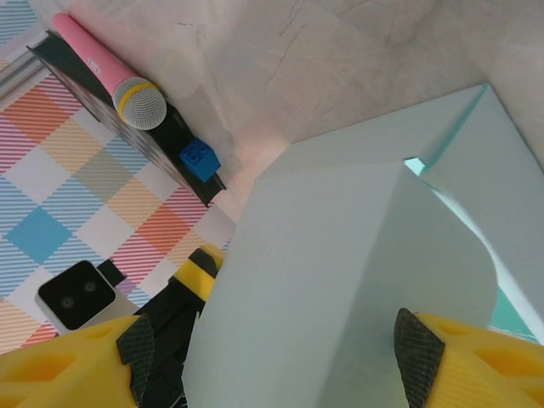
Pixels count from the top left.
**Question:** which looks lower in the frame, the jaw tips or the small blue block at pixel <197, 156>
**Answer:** the jaw tips

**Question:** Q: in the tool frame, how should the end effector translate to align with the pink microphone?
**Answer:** left: 5.4 inches, then up: 0.6 inches

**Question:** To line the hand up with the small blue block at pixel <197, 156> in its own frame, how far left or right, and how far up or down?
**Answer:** left: 3.5 inches, then down: 2.1 inches

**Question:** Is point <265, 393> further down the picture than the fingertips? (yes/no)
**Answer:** yes

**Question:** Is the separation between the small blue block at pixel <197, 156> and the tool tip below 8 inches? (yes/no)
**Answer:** no

